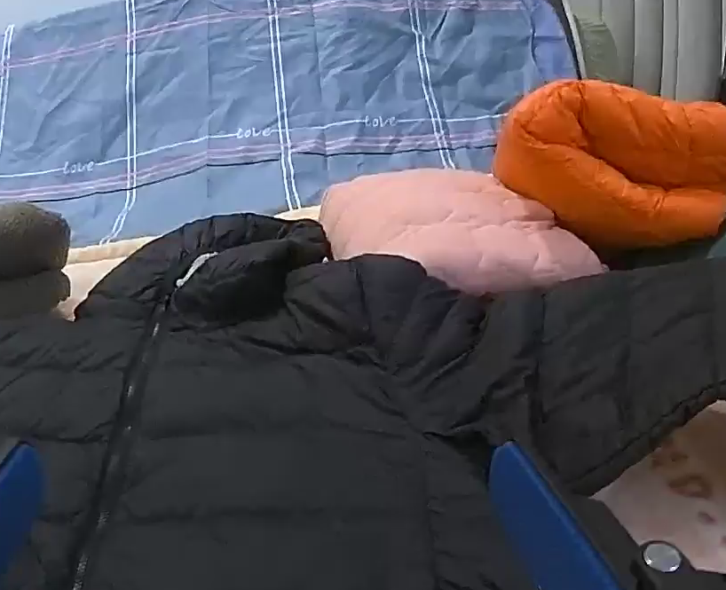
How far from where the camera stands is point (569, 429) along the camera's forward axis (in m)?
0.278

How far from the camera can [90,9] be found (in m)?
0.994

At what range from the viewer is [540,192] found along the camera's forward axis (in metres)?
0.471

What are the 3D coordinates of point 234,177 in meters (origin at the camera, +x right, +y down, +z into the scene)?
(-0.229, -0.215, 0.955)

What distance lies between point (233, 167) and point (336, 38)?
368mm

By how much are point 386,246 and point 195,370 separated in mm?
176

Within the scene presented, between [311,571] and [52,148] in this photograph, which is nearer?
[311,571]

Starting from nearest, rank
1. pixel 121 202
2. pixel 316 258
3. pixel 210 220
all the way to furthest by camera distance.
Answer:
pixel 316 258 < pixel 210 220 < pixel 121 202

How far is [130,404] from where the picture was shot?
34.8 centimetres

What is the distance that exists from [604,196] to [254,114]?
79.1cm

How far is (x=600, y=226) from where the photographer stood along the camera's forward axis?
43.7 centimetres

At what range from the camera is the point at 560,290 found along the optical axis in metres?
0.354

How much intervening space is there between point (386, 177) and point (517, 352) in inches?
11.28

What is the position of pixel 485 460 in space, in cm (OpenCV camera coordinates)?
(7.1, 9.1, 29.1)

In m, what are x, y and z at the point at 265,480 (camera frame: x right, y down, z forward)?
(-0.052, 0.104, 0.291)

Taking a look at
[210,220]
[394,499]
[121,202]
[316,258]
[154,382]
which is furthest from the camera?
[121,202]

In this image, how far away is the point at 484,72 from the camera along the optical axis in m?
1.090

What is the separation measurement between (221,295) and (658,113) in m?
0.391

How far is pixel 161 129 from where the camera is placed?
100.0 cm

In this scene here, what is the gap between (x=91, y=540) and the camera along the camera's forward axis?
0.832 feet

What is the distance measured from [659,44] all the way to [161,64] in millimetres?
1259

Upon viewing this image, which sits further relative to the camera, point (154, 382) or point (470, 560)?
point (154, 382)

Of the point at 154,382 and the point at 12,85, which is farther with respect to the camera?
the point at 12,85
